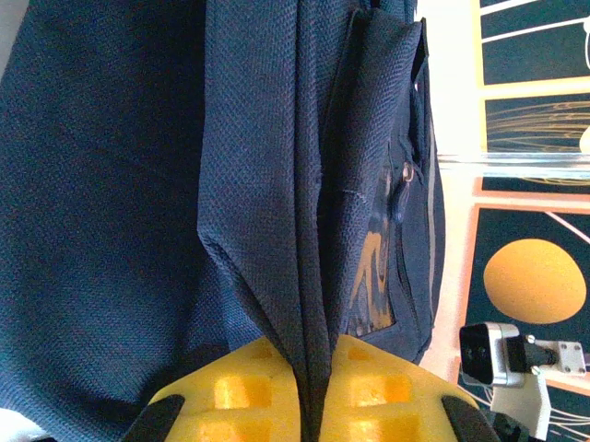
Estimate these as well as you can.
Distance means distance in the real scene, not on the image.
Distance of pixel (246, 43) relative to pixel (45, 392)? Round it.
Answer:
9 cm.
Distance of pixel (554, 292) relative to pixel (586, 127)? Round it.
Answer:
33 cm.
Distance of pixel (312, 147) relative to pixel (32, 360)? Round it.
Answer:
8 cm.
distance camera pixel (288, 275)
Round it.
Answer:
7 cm.
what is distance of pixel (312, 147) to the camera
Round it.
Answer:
8 cm.
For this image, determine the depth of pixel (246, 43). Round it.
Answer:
8 cm.
